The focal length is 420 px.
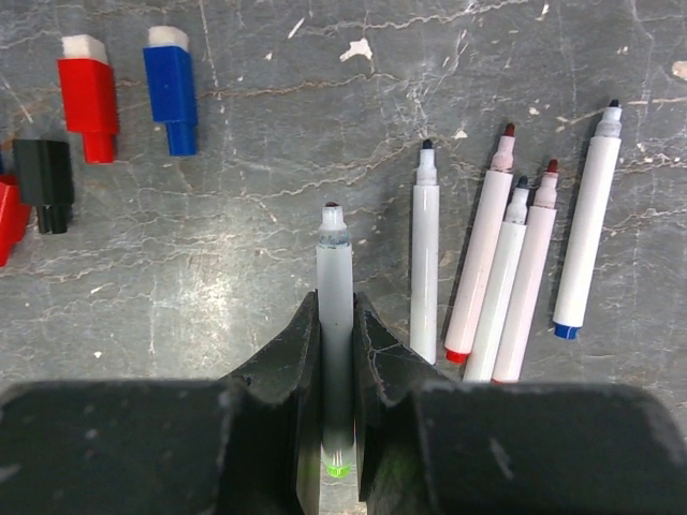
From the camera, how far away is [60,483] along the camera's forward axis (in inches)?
1.17

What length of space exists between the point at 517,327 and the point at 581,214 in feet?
0.151

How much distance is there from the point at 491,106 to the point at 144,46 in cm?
12.4

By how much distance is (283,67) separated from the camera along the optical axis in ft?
0.479

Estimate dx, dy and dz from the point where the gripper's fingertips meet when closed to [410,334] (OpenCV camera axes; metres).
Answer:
(0.027, 0.012, 0.010)

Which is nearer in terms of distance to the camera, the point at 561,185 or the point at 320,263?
the point at 320,263

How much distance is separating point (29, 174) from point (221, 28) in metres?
0.084

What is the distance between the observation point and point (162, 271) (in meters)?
0.162

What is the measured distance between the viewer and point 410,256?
15.8 cm

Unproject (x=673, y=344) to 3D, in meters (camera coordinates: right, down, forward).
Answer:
(0.128, 0.033, 0.161)

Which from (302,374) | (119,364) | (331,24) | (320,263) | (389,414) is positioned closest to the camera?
(389,414)

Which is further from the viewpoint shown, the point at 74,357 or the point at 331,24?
the point at 74,357

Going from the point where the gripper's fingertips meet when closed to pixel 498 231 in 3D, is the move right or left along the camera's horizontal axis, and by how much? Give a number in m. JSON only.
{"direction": "right", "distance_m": 0.056}

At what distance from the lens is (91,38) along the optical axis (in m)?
0.137

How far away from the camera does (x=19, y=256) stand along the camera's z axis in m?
0.163

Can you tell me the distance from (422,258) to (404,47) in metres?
0.073

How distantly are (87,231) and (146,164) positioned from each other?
36mm

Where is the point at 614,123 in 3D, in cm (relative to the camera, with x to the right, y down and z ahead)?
(9.1, -4.5, 13.9)

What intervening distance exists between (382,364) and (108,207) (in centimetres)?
12.8

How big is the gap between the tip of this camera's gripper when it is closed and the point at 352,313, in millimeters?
38

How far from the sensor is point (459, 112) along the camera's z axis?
0.147m

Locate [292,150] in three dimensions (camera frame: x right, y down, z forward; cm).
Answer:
(-1.8, -3.9, 15.1)

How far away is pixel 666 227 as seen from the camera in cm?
15.2

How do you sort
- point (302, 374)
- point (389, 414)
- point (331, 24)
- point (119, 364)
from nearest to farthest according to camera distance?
1. point (389, 414)
2. point (302, 374)
3. point (331, 24)
4. point (119, 364)

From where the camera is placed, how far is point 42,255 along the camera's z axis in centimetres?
16.2

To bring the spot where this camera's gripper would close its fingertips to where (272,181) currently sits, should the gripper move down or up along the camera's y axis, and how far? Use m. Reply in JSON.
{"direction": "up", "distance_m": 0.045}

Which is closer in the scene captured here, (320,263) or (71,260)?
(320,263)
